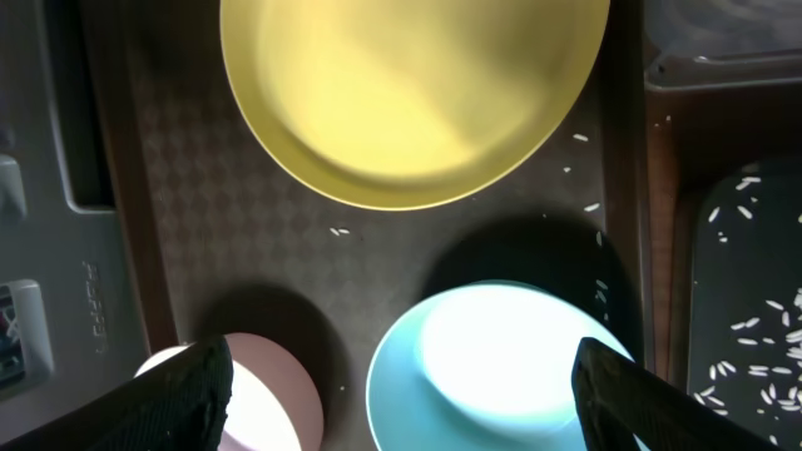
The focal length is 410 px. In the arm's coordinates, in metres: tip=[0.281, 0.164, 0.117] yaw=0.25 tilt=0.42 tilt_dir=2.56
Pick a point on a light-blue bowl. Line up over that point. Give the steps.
Light-blue bowl: pixel (421, 420)
Spot straight below the gripper: (465, 263)
Offset right in the picture ≈ -0.019 m
Offset up in the picture ≈ -0.083 m
Picture right, in the arm's axes = (cos(yaw), sin(yaw)) = (cos(0.25), sin(0.25)) = (0.969, 0.247)
Picture up, in the arm's axes = (-sin(yaw), cos(yaw)) = (-0.247, 0.969)
Move = offset right × picture right + offset up × picture up = -0.019 × (0.969, 0.247) + (-0.083) × (-0.247, 0.969) = (0.002, -0.085) m
Goal = tip + move = (0.281, 0.164) + (0.002, -0.085) = (0.283, 0.079) m
Length of the move = √(0.002² + (-0.085)²) = 0.085 m
Already lined up (within 0.02 m)? 0.085 ≥ 0.02, so no
